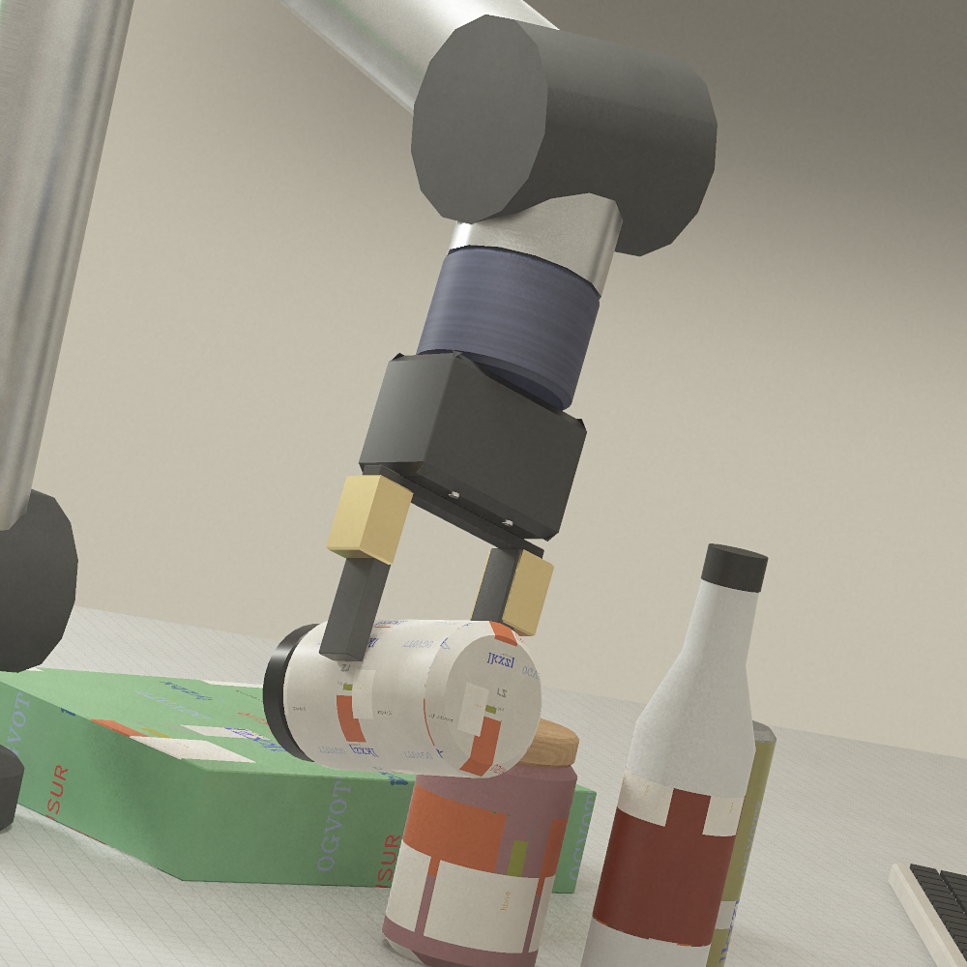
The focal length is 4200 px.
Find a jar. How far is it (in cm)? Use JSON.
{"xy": [483, 860], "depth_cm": 203.8}
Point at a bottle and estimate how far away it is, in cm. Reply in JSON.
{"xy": [684, 785], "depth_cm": 202.3}
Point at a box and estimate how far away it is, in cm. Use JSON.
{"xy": [210, 783], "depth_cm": 211.8}
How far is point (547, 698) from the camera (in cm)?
302.6
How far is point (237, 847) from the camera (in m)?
2.140
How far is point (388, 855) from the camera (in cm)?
221.3
